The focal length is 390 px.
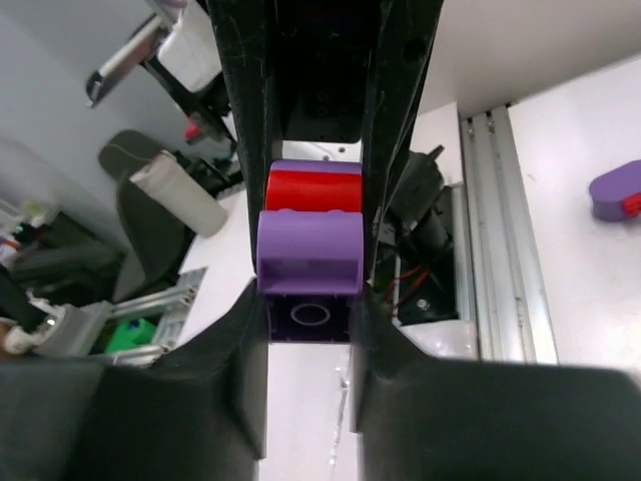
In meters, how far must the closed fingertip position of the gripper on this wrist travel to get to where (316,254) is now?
0.033

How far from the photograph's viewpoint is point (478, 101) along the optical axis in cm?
63.7

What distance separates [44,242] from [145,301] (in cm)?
223.7

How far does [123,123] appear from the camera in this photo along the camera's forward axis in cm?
272.2

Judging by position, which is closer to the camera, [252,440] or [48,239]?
[252,440]

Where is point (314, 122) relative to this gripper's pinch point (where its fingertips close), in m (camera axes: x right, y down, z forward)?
(-0.001, -0.072, 0.033)

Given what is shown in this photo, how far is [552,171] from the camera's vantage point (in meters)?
0.463

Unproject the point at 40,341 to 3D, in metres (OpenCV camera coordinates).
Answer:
(-0.572, 0.205, 0.769)

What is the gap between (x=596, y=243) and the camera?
38.2cm

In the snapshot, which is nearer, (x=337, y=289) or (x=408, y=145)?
(x=337, y=289)

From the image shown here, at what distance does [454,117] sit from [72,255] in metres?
2.844

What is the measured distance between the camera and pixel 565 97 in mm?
525

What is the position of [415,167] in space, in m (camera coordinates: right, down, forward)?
(0.086, -0.070, 0.392)

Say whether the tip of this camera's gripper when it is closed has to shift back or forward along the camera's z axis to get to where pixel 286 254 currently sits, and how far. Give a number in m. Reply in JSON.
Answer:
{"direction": "back", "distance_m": 0.031}

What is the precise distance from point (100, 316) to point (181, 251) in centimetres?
119.2

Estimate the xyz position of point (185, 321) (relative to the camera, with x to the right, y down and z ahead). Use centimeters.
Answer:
(-26.0, 15.1, 71.1)

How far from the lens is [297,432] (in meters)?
0.442

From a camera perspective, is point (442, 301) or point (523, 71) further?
point (523, 71)

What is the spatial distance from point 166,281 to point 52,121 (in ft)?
4.558

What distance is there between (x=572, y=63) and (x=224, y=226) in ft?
2.253

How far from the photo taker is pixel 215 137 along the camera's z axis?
0.508 m

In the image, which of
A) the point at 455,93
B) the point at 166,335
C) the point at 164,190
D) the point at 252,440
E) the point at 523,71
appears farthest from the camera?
the point at 164,190

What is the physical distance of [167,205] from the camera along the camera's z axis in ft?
2.615

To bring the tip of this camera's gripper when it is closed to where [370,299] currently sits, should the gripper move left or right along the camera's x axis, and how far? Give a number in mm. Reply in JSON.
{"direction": "right", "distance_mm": 18}

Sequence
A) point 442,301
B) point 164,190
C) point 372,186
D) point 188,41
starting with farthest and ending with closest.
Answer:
point 164,190 > point 442,301 > point 188,41 > point 372,186

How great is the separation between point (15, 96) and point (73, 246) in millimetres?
983

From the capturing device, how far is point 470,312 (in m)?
0.409
